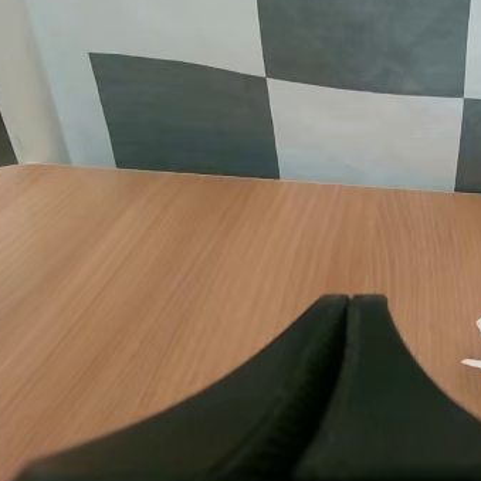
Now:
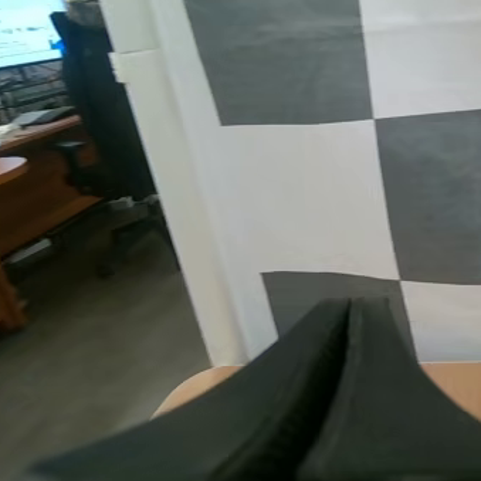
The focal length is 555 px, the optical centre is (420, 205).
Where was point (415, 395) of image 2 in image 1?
on the gripper
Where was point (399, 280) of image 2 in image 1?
[265, 77]
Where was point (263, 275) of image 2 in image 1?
[91, 57]
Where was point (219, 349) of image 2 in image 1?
[27, 143]
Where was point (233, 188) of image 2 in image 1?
out of view
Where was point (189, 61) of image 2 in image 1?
out of view
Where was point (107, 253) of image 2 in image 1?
out of view
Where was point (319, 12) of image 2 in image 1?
out of view
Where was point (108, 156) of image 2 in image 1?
out of view
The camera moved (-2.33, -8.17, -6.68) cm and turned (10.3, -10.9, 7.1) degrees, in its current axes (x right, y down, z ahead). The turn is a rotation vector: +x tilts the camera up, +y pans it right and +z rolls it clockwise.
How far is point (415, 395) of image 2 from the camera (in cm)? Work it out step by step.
Same point in image 1: it moves with the camera, so can't triangulate
Depth by eye ≈ 7.9 cm
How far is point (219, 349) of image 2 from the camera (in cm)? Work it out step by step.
Same point in image 1: (27, 143)
Lens distortion: too large to triangulate
Depth by eye ≈ 57.6 cm
